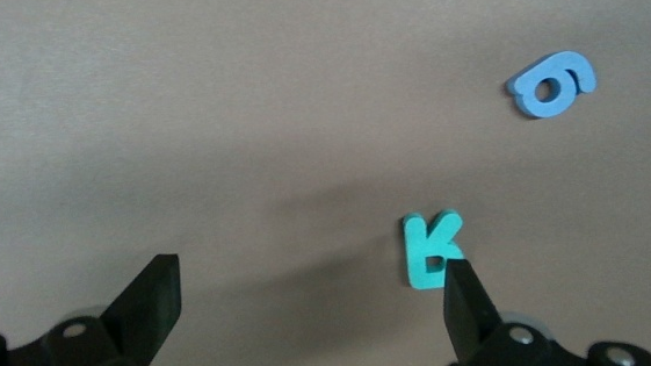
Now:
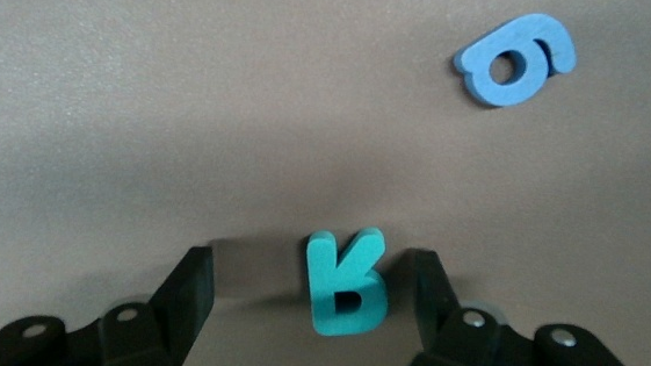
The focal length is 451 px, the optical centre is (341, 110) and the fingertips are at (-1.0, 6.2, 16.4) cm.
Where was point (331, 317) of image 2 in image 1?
[423, 275]
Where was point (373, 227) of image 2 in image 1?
[452, 208]
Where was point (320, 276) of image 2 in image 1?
[414, 246]
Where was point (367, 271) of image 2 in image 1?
[449, 240]
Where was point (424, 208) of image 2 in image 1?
[489, 193]
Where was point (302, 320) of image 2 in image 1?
[398, 279]
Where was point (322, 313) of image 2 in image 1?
[416, 272]
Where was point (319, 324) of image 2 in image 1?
[414, 280]
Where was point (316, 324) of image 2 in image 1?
[411, 280]
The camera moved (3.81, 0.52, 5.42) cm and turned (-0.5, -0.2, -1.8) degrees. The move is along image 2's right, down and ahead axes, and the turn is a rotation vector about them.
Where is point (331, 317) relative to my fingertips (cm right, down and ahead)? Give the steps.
In image 1: (423, 275)
Lens distortion: small
Corrected for the turn = (423, 275) rotated by (0.5, 0.2, 1.8) degrees = (419, 273)
Parallax in x = 419 - 331 = 88 px
Pixels from centre = 419 - 341 = 78 px
Depth = (focal length × move right - pixels from centre × move ahead) / parallax = (451 × 3.81 - 78 × 5.42) / 88 = (1718.31 - 422.76) / 88 = 1295.55 / 88 = 14.7 cm
Right of the camera = (x - centre x) × depth / focal length = (331 - 341) × 14.7 / 451 = -0.3 cm
Down from the camera = (y - centre y) × depth / focal length = (317 - 110) × 14.7 / 451 = 6.7 cm
From the fingertips = (right, down, depth) - fingertips = (-0.3, 6.7, 14.7) - (-1.0, 6.2, 16.4) = (0.7, 0.5, -1.7) cm
Between the fingers? yes
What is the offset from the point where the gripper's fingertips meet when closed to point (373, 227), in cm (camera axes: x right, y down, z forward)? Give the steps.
In image 1: (452, 208)
Lens distortion: small
Corrected for the turn = (452, 208) rotated by (0.5, 0.2, 1.8) degrees = (450, 207)
Parallax in x = 450 - 373 = 77 px
Pixels from centre = 450 - 341 = 109 px
Depth = (focal length × move right - pixels from centre × move ahead) / parallax = (451 × 3.81 - 109 × 5.42) / 77 = (1718.31 - 590.78) / 77 = 1127.53 / 77 = 14.6 cm
Right of the camera = (x - centre x) × depth / focal length = (373 - 341) × 14.6 / 451 = 1.0 cm
Down from the camera = (y - centre y) × depth / focal length = (227 - 110) × 14.6 / 451 = 3.8 cm
From the fingertips = (right, down, depth) - fingertips = (1.0, 3.8, 14.6) - (-1.0, 6.2, 16.4) = (2.0, -2.4, -1.8) cm
Between the fingers? no
